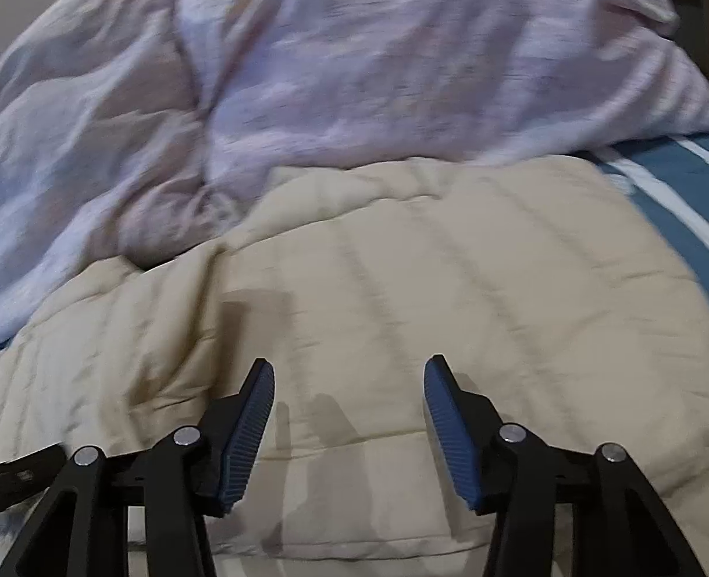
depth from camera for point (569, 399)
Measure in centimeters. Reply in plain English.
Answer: The range from the camera to point (569, 399) is 11.4 cm.
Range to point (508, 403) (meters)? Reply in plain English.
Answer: The estimated depth of point (508, 403) from the camera is 0.121 m.
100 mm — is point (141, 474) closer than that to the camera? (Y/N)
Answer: Y
